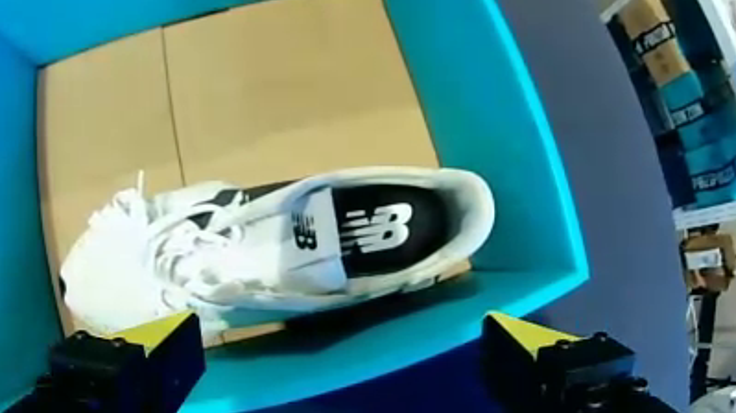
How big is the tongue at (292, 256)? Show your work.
True size ≈ 4.2 cm
Edges: (284, 210), (299, 292)
Apparent size = √((299 − 284)² + (292 − 210)²) = 83 px
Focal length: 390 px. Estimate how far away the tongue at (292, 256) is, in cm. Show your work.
Distance from the camera = focal length × true size / apparent size = 390 × 4.2 / 83 = 19.7 cm
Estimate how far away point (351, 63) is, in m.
0.334
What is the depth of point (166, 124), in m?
0.299
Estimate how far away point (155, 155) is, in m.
0.293
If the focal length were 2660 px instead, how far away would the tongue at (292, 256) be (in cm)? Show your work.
Distance from the camera = focal length × true size / apparent size = 2660 × 4.2 / 83 = 134.6 cm
